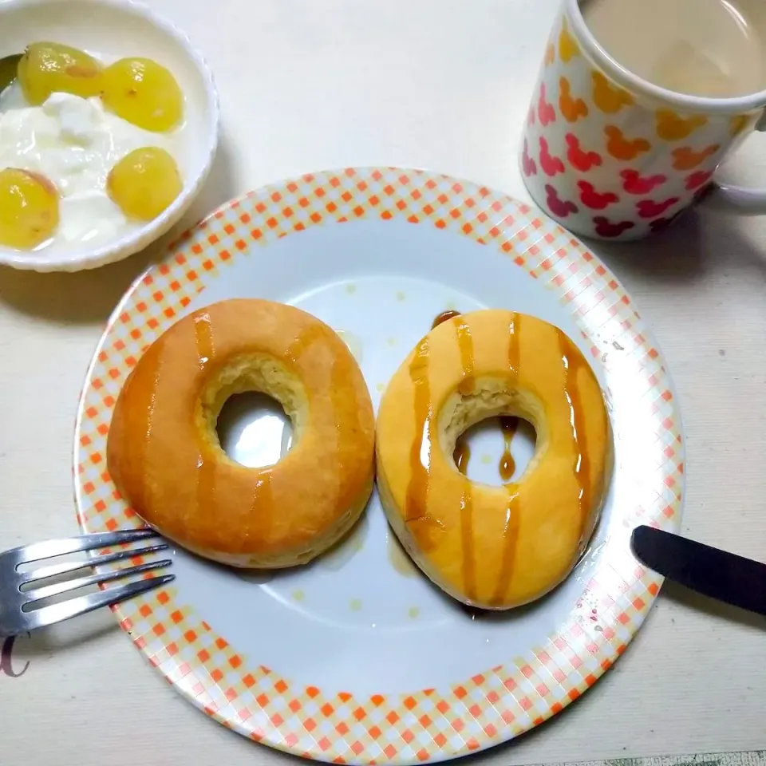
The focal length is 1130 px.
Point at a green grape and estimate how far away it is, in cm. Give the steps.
Position in the image: (57, 72)
Edge pixels: (18, 70), (100, 74)
Size in pixels = √((100 - 18)² + (74 - 70)²) = 82 px
Physical size ≈ 3.1 cm
Depth = focal length × physical size / size in pixels = 1130 × 3.1 / 82 = 42.7 cm
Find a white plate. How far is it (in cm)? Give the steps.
Position in the image: (367, 594)
Edge pixels: (386, 757), (396, 173)
Size in pixels = √((396 - 386)² + (757 - 173)²) = 584 px
Physical size ≈ 20.1 cm
Depth = focal length × physical size / size in pixels = 1130 × 20.1 / 584 = 38.9 cm
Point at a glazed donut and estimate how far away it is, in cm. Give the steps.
Position in the image: (511, 513)
Edge pixels: (491, 309), (494, 606)
Size in pixels = √((494 - 491)² + (606 - 309)²) = 297 px
Physical size ≈ 9.9 cm
Depth = focal length × physical size / size in pixels = 1130 × 9.9 / 297 = 37.7 cm
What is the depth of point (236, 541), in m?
0.37
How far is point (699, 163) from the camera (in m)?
0.38
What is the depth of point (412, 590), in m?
0.39
